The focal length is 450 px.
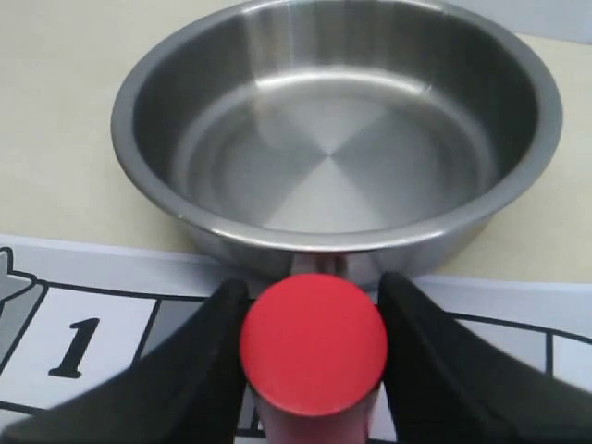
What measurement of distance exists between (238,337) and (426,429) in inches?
1.68

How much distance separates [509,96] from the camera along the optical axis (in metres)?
0.199

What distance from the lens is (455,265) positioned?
181 mm

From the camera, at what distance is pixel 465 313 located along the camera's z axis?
16.6 centimetres

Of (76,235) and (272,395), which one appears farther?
(76,235)

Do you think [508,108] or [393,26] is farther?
[393,26]

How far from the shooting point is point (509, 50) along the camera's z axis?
0.663 feet

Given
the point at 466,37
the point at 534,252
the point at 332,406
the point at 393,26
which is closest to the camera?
the point at 332,406

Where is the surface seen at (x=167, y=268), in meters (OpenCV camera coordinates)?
(-0.052, 0.027, 0.187)

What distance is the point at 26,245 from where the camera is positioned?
20.0 centimetres

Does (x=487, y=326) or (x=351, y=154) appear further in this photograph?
(x=351, y=154)

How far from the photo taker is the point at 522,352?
15.5 cm

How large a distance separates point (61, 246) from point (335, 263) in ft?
0.417

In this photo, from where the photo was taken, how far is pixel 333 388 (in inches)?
3.85

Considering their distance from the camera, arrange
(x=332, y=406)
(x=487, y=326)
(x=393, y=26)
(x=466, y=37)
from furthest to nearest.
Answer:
(x=393, y=26) → (x=466, y=37) → (x=487, y=326) → (x=332, y=406)

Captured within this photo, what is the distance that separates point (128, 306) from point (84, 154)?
4.00 inches

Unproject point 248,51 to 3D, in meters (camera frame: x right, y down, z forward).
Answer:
(-0.026, -0.085, 0.255)

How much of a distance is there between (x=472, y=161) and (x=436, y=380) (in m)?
0.160

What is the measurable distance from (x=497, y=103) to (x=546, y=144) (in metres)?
0.056

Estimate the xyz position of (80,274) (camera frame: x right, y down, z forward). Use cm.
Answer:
(-8.8, 2.9, 18.8)

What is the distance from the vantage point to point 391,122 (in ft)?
0.795

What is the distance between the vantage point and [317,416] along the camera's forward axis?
3.73 inches

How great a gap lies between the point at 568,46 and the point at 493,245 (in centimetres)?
17.7
